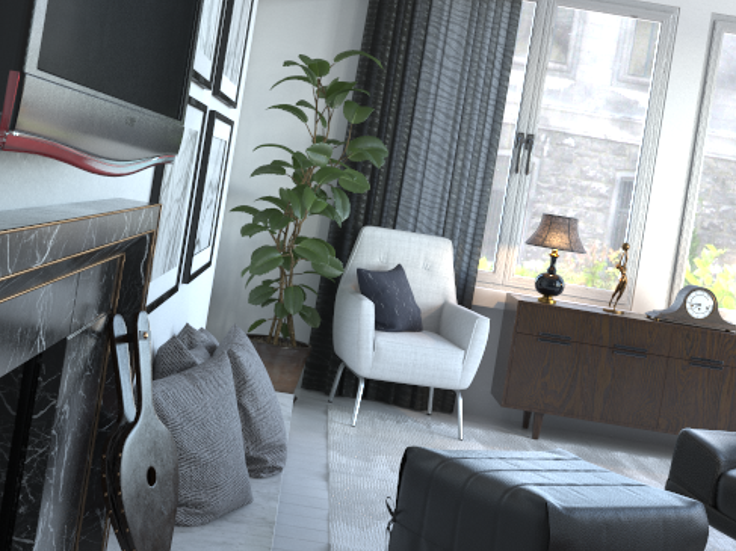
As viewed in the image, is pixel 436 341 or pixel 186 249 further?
pixel 436 341

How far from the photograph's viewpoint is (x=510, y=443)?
5.87 metres

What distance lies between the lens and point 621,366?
602 cm

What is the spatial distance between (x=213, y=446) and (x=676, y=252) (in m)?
3.76

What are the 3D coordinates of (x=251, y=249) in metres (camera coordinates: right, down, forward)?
(-0.56, -0.12, 6.42)

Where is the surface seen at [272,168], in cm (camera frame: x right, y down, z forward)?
(-42, -47, 586)

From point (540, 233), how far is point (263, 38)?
5.29 ft

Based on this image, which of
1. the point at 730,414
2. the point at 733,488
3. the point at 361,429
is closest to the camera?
the point at 733,488

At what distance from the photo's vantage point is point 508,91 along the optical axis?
21.1 ft

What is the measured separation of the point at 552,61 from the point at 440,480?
11.6 ft

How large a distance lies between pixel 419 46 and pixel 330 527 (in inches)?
115

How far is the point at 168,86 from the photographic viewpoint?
6.43ft

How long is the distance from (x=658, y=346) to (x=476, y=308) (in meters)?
0.90

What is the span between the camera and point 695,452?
398 cm

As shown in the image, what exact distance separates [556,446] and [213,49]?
3040mm

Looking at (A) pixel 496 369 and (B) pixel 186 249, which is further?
(A) pixel 496 369

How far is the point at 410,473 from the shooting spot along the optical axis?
135 inches

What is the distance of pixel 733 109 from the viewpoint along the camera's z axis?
6470 mm

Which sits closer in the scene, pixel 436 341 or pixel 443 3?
pixel 436 341

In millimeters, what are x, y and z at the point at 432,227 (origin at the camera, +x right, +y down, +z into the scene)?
(303, -228, 6274)

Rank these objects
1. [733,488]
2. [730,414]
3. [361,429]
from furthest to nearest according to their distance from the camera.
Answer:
1. [730,414]
2. [361,429]
3. [733,488]

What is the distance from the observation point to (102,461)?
2266 mm

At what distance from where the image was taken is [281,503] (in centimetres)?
418
